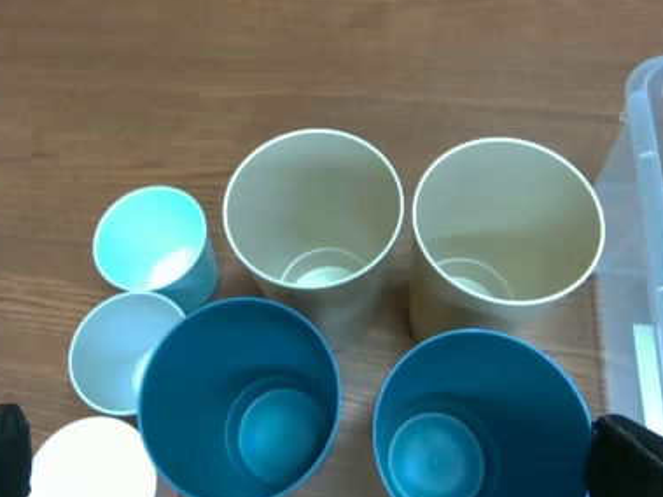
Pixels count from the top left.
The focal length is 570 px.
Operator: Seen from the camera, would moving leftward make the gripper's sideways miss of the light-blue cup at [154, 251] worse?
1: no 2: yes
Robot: 1
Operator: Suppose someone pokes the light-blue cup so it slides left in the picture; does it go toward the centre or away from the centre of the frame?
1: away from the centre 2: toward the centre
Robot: 1
